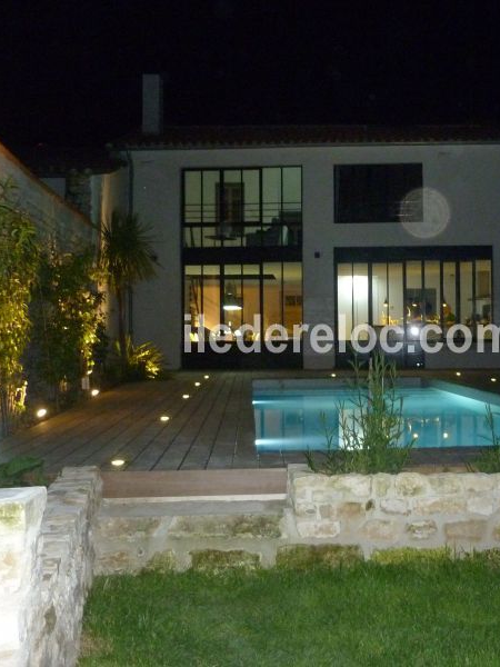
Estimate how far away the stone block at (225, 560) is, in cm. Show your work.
Edges: (190, 561), (260, 562)
Physical size ≈ 35.3 cm
Size in the image = √((260 − 190)² + (562 − 561)²) = 70 px
Focal length ≈ 840 px
Depth = focal length × physical size / size in the image = 840 × 35.3 / 70 = 423.6 cm
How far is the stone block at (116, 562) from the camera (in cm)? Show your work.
Edges: (94, 569), (133, 569)
Physical size ≈ 19.9 cm
Size in the image = 133 − 94 = 39 px
Depth = focal length × physical size / size in the image = 840 × 19.9 / 39 = 428.6 cm
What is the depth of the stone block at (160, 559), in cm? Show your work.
Edges: (143, 569), (175, 569)
Physical size ≈ 15.9 cm
Size in the image = 175 − 143 = 32 px
Depth = focal length × physical size / size in the image = 840 × 15.9 / 32 = 417.4 cm
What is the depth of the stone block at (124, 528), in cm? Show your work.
Edges: (97, 527), (158, 527)
Physical size ≈ 30.6 cm
Size in the image = 158 − 97 = 61 px
Depth = focal length × physical size / size in the image = 840 × 30.6 / 61 = 421.4 cm
